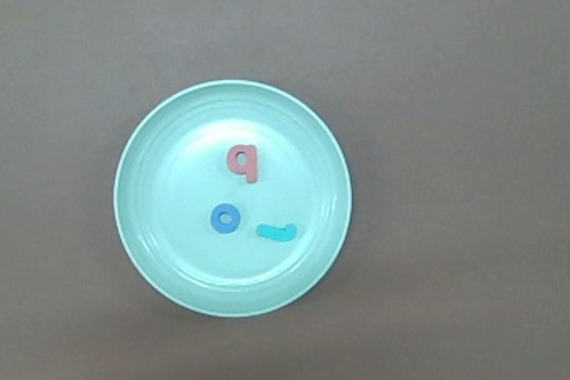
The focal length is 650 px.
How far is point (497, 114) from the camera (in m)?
0.554
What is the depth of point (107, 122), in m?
0.554
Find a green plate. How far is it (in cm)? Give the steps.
Location: (232, 195)
Opposite edges: (114, 198), (350, 198)
Apparent size = 350 - 114 = 236 px
Physical size ≈ 19.7 cm
Depth = focal length · physical size / apparent size = 650 · 19.7 / 236 = 54.3 cm
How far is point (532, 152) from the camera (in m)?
0.559
